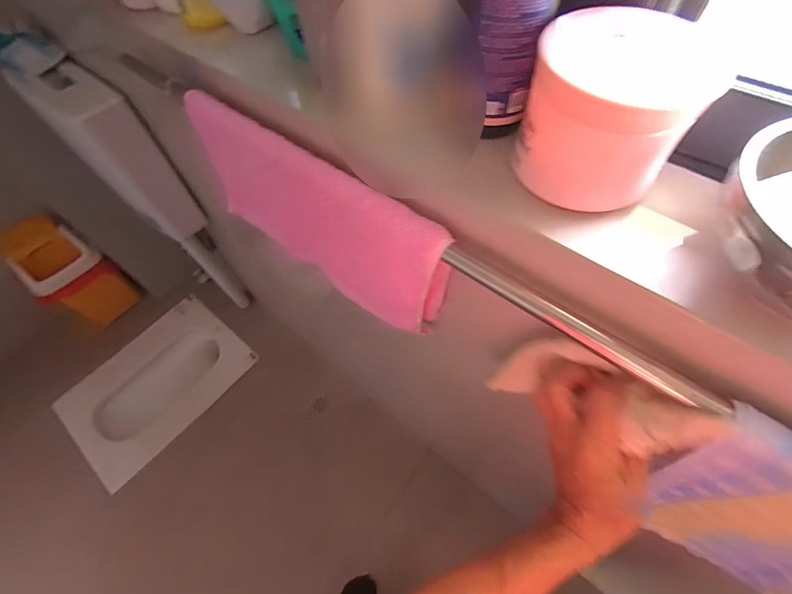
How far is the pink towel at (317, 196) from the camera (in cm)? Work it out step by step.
Edge pixels: (189, 118), (450, 269)
True size: about 35.3 cm
Size in the image = sqrt((450 - 189)^2 + (269 - 118)^2) = 302 px
Focal length: about 370 px
Distance from the camera = focal length * true size / size in the image = 370 * 35.3 / 302 = 43.2 cm
